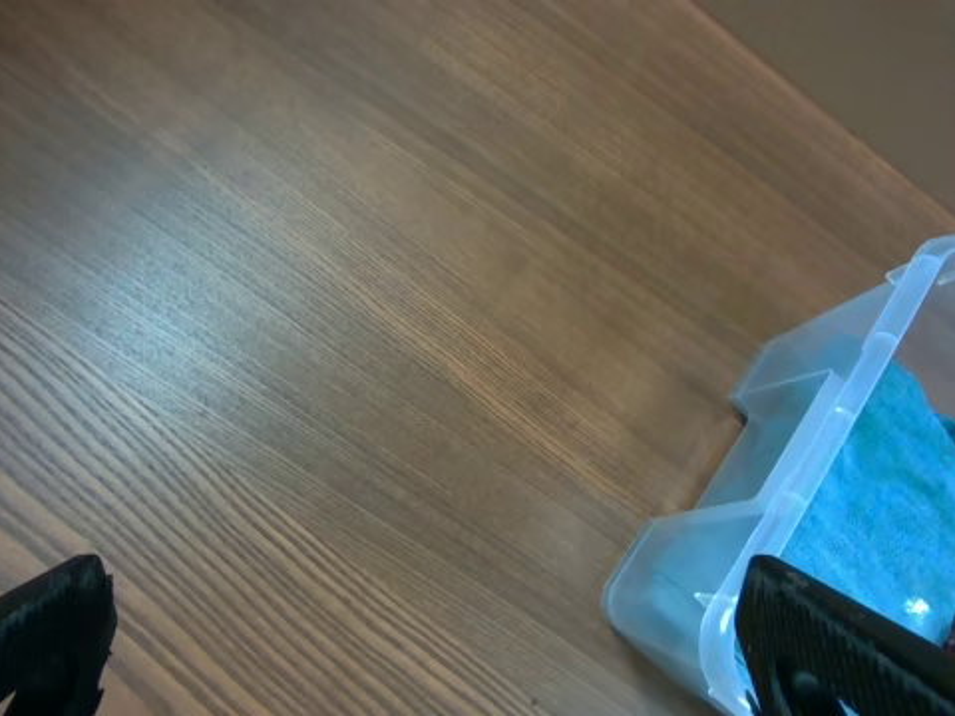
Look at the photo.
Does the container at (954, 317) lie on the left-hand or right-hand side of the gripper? right
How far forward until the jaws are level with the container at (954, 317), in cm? 26.4 cm
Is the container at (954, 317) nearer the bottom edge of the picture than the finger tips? no
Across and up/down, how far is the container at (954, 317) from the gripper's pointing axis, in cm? right: 29.5 cm and down: 6.5 cm
